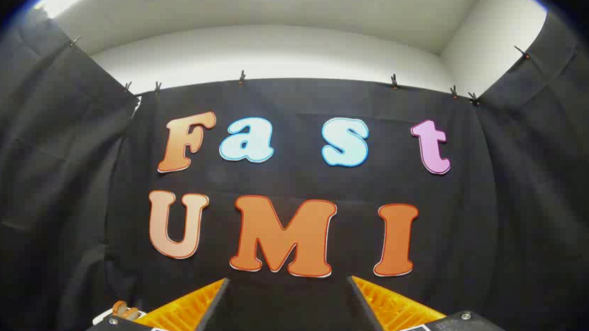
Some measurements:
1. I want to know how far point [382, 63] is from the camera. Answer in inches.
72.4 inches.
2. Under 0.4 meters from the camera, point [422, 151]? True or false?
False.
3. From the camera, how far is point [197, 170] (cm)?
88.9 centimeters.
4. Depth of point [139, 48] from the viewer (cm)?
187.2 centimeters.
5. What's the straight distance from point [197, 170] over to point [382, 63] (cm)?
190.1 centimeters.
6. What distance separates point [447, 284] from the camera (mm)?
656 millimeters.
